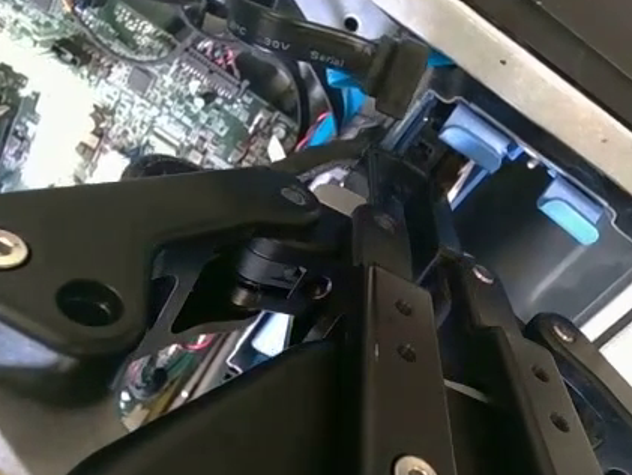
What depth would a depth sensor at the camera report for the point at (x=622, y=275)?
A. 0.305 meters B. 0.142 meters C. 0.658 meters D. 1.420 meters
B
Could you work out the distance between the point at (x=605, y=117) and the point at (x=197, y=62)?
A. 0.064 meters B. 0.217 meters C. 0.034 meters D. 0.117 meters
B
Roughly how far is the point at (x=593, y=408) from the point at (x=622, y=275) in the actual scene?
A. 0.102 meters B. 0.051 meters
B
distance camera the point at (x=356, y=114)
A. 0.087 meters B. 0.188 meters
B
